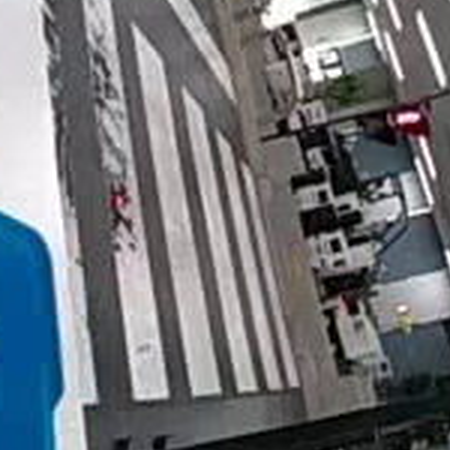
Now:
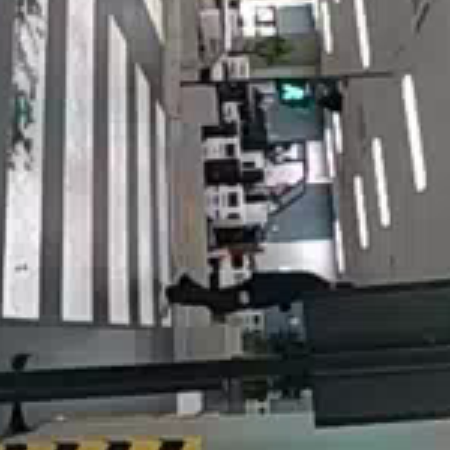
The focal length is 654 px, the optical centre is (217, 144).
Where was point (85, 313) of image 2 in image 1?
[213, 386]
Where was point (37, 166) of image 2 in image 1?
[141, 245]
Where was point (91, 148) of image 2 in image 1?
[188, 218]
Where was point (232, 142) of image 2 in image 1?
[323, 188]
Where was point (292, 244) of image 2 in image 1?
[405, 282]
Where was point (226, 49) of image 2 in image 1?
[299, 97]
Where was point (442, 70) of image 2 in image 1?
out of view
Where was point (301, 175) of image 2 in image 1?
[400, 209]
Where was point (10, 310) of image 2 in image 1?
[141, 393]
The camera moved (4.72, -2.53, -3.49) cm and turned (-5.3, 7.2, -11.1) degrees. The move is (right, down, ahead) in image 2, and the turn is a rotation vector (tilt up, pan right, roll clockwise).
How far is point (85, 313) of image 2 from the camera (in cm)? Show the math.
Match in image 1: (213, 386)
Lens distortion: small
Without the rotation = (213, 386) rotated by (5.3, -7.2, 11.1) degrees = (92, 309)
Disparity in x = 92 - 85 = 7 px, too small to triangulate
Depth by eye ~ 370.6 cm
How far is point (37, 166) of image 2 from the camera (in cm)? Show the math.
Match in image 1: (141, 245)
Lens distortion: small
Without the rotation = (141, 245) rotated by (5.3, -7.2, 11.1) degrees = (45, 161)
Disparity in x = 45 - 37 = 8 px, too small to triangulate
Depth by eye ~ 311.2 cm
